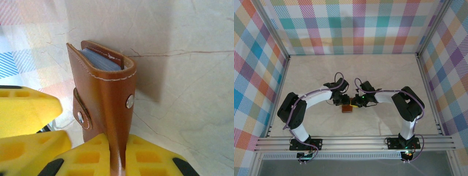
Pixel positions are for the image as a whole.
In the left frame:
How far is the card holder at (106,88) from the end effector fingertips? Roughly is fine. 0.05 metres.
